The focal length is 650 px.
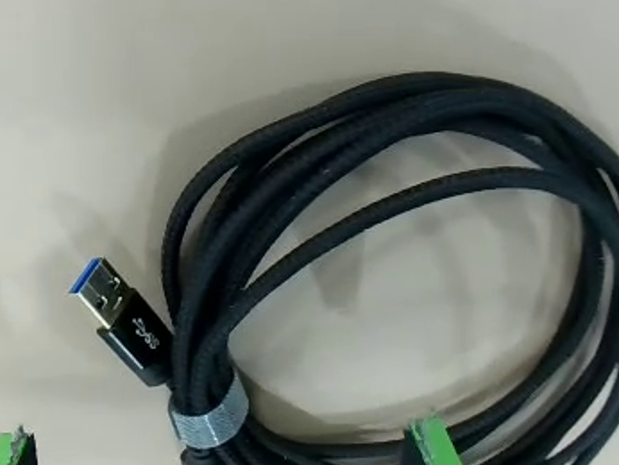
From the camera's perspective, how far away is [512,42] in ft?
0.482

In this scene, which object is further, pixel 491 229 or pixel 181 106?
pixel 491 229

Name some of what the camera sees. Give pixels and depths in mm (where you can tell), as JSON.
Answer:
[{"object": "grey tie", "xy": [208, 419]}, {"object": "cable", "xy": [600, 324]}, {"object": "blue-tipped USB plug", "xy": [111, 308], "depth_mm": 140}]

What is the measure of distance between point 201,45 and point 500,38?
2.75 inches

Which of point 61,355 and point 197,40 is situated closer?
point 197,40

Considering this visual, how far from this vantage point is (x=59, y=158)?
0.460 feet

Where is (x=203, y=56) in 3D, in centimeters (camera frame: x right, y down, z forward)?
(-2.3, -3.9, 13.7)

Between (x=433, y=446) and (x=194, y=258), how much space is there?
2.75 inches

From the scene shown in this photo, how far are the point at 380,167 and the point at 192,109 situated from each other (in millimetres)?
46

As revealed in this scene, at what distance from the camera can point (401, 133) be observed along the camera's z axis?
135mm

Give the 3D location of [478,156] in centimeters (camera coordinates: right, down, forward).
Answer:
(4.2, -1.9, 15.6)

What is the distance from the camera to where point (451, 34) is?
144 millimetres

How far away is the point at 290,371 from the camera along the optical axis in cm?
17.2

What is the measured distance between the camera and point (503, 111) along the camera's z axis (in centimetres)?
13.7

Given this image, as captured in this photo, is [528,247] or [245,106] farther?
[528,247]

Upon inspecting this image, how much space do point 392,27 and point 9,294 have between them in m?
0.113

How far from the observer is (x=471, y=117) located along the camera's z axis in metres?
0.139

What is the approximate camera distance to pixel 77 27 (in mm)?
130
